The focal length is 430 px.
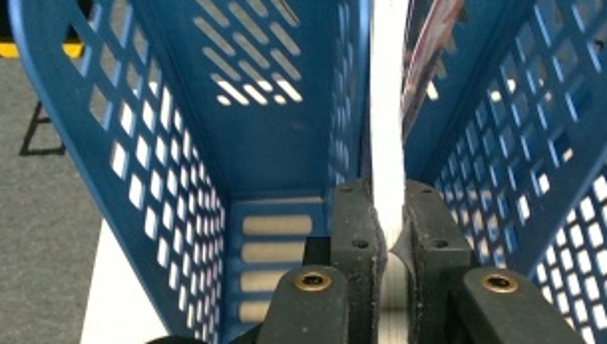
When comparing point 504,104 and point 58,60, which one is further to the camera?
point 504,104

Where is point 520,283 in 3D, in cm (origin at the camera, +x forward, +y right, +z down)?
(6.9, 3.7, 1.9)

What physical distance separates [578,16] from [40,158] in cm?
126.6

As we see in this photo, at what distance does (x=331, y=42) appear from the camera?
0.22 metres

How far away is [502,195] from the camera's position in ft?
0.69

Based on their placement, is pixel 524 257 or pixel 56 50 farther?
pixel 524 257

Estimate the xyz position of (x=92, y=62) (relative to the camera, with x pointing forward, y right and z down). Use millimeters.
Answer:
(146, -66, -34)

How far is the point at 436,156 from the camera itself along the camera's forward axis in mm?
305

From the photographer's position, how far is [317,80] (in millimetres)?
250

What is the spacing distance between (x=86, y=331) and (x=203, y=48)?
9.59 inches

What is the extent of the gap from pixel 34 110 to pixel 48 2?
50.90 inches

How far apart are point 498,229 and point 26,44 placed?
0.20 metres

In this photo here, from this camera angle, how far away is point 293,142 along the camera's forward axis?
1.010 ft

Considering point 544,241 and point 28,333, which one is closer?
point 544,241

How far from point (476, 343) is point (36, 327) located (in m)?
1.11

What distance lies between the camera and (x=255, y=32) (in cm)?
21.9

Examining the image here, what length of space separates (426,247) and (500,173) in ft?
0.51

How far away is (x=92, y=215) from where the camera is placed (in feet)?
3.54

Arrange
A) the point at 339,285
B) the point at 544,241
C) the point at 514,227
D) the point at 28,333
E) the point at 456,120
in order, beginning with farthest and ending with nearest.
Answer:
the point at 28,333 → the point at 456,120 → the point at 514,227 → the point at 544,241 → the point at 339,285

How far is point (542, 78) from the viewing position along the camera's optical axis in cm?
18.2

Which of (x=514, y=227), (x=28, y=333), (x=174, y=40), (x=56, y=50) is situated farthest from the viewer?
(x=28, y=333)

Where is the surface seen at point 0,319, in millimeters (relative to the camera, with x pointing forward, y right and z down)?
(970, -643, 317)

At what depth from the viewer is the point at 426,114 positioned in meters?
0.28
